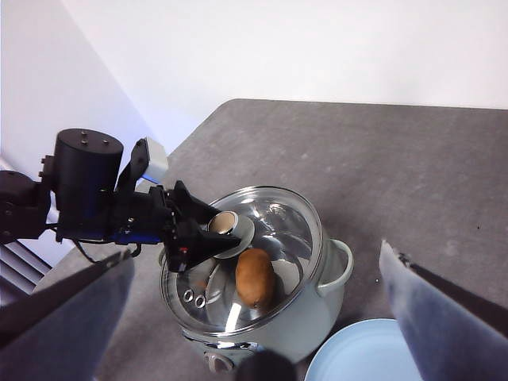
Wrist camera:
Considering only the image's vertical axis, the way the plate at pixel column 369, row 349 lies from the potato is down.
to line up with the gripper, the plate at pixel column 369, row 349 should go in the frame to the left.
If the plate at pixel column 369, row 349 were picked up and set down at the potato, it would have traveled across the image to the left.
